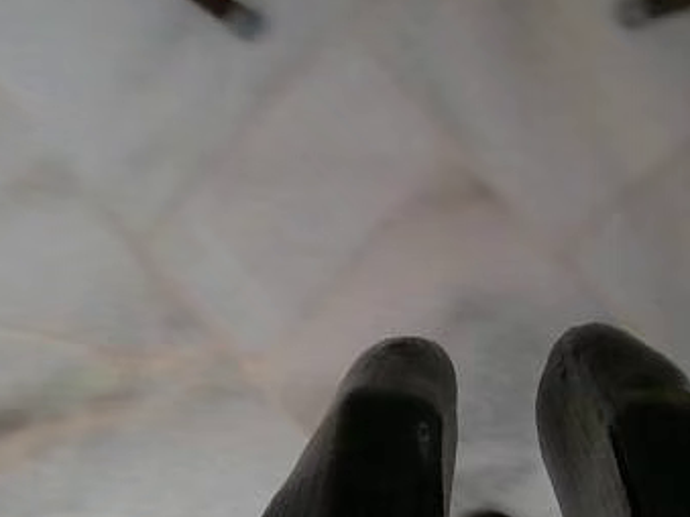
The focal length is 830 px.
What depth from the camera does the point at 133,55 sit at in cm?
79.9

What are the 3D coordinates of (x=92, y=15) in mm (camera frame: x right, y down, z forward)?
(-235, -228, 828)

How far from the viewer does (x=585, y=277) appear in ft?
2.241

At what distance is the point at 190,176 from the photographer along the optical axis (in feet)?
2.425

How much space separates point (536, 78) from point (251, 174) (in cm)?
27.6

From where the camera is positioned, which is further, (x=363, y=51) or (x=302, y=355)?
(x=363, y=51)

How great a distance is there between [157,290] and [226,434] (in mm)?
135

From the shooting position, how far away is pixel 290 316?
2.287ft

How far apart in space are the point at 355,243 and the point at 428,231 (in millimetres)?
63

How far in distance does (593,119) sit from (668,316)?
0.196 meters

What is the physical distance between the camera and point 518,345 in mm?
669

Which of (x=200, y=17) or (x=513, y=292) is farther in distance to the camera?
(x=200, y=17)

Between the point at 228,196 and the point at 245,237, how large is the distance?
1.56 inches

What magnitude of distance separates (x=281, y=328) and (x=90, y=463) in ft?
0.613

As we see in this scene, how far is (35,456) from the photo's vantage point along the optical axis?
2.267 ft

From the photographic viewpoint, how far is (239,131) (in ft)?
2.455

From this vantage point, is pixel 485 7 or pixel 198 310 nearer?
pixel 198 310

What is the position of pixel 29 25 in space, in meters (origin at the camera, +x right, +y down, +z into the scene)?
(-0.297, -0.221, 0.842)

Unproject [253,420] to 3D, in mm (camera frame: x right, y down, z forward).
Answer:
(-73, 132, 683)

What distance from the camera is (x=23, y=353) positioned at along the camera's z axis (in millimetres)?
713

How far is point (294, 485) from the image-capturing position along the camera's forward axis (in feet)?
0.248
